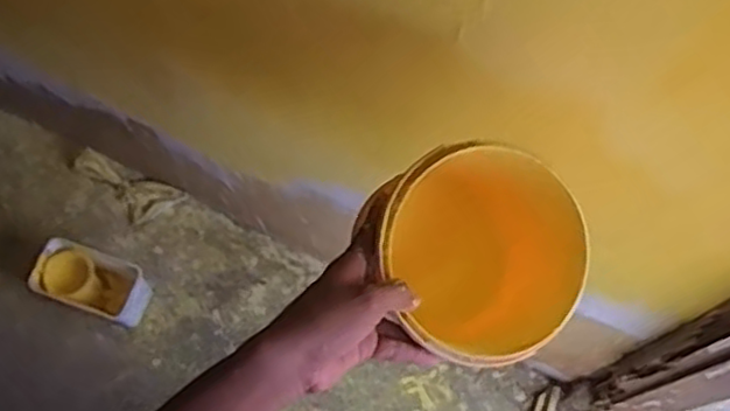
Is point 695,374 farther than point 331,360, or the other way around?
point 695,374

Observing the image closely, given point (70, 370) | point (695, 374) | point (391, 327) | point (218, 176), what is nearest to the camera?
point (391, 327)

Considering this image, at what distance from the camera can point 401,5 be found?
0.697 metres

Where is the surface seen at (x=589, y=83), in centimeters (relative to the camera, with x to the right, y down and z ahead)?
(20.0, -10.8, 67.8)

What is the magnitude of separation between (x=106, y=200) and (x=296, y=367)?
1255mm

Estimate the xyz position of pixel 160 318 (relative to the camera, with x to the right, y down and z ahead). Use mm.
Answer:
(-424, 233, 1580)

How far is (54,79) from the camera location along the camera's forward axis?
1.357 metres

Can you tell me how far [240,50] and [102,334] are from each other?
91.1cm

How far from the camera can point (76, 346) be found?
1567 millimetres

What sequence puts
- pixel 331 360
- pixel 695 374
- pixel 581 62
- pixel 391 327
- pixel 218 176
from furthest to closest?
pixel 218 176 → pixel 695 374 → pixel 581 62 → pixel 391 327 → pixel 331 360

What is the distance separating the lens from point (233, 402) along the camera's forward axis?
481 millimetres

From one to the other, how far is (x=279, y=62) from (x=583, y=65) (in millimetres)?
367

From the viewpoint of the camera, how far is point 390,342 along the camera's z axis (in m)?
0.553

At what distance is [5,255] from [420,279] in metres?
1.224

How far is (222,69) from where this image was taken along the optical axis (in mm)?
974

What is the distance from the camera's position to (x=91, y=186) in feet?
5.353

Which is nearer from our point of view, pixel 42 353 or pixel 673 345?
pixel 673 345

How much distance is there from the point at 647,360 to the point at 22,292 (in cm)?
122.6

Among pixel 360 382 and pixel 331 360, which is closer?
pixel 331 360

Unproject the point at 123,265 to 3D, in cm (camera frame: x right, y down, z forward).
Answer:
(-48.1, 11.9, 151.5)

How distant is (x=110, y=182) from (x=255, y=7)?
94.9cm

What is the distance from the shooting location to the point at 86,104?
55.52 inches

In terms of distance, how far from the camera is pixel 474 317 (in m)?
0.695
